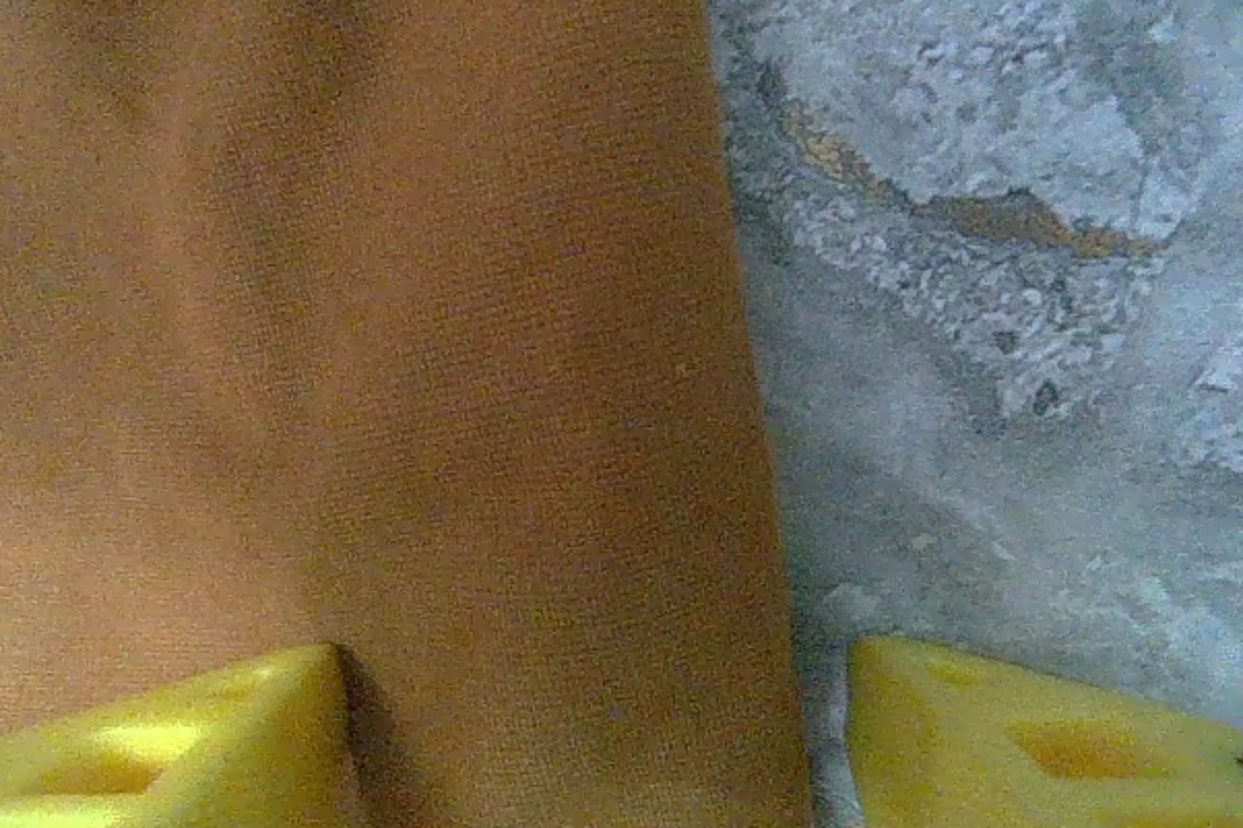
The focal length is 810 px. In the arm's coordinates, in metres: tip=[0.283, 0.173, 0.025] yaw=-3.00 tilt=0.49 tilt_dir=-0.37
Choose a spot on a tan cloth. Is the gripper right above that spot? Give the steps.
Tan cloth: pixel (331, 314)
Spot straight below the gripper: (594, 677)
Gap right in the image ~ -0.025 m
Gap up in the image ~ 0.042 m
Image right, in the arm's axes = (cos(yaw), sin(yaw)) = (cos(-3.00), sin(-3.00)) = (-0.990, -0.141)
Image up, in the arm's axes = (-sin(yaw), cos(yaw)) = (0.141, -0.990)
Move = gap right * image right + gap up * image up = -0.025 * (-0.990, -0.141) + 0.042 * (0.141, -0.990) = (0.031, -0.038) m
Target = tip + move = (0.283, 0.173) + (0.031, -0.038) = (0.314, 0.135) m
Length of the move = sqrt(0.031**2 + (-0.038)**2) = 0.049 m
Lined up (within 0.02 m)? 0.049 >= 0.02, so no
